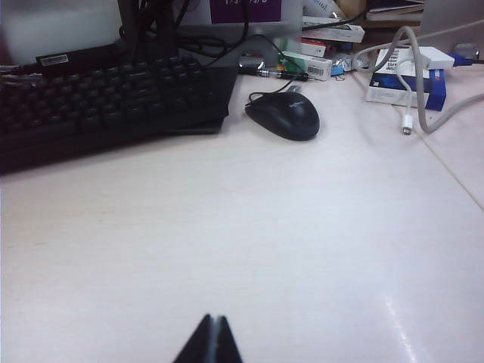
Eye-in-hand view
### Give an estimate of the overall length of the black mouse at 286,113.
88 mm

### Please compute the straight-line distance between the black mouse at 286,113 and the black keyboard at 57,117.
254 mm

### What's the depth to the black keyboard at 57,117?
378 mm

